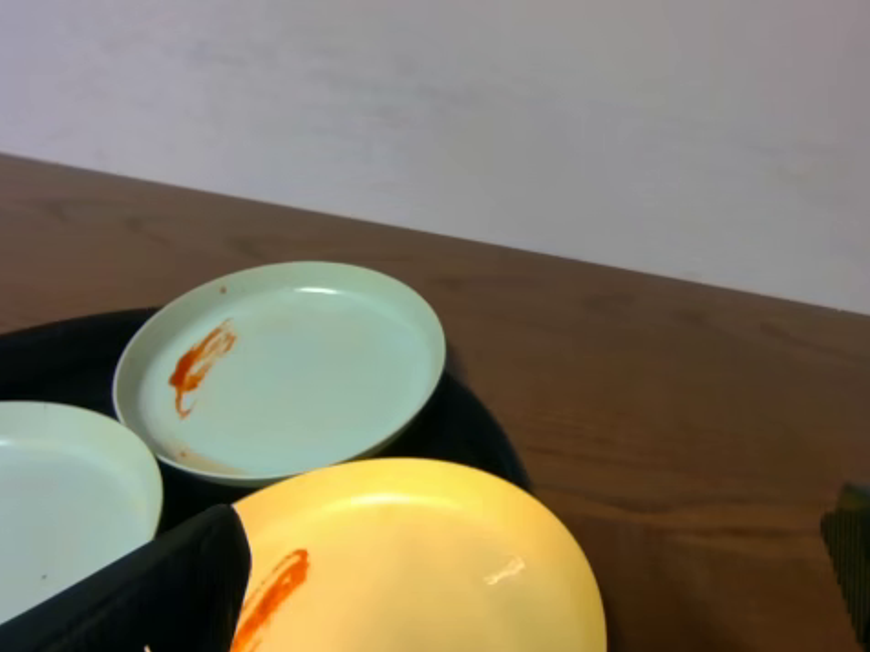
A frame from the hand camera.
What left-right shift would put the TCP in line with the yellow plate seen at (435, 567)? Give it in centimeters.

Best guess: 3.8 cm left.

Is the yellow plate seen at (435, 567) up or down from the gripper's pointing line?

Shift down.

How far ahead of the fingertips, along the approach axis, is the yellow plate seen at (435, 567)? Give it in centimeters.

Estimated 12.1 cm.

